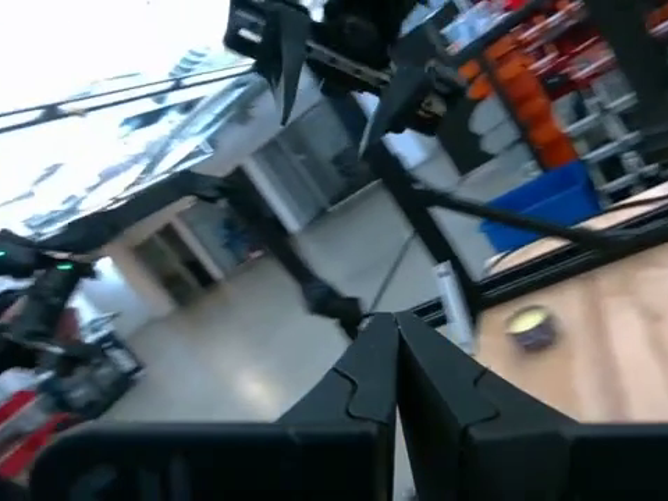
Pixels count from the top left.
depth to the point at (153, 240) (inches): 224.9
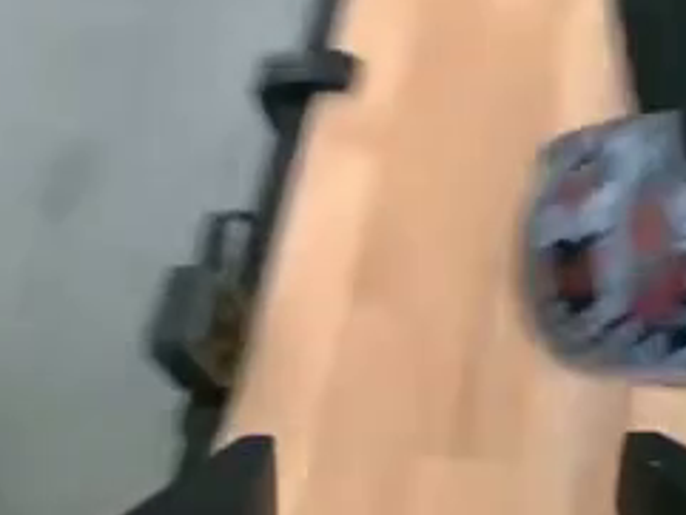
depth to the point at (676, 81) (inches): 4.9
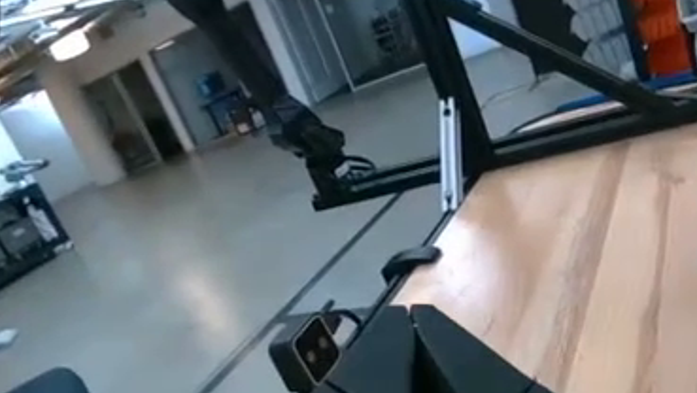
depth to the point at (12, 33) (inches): 223.5
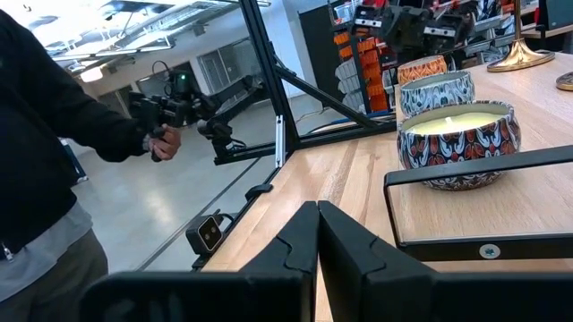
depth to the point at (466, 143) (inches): 5.5
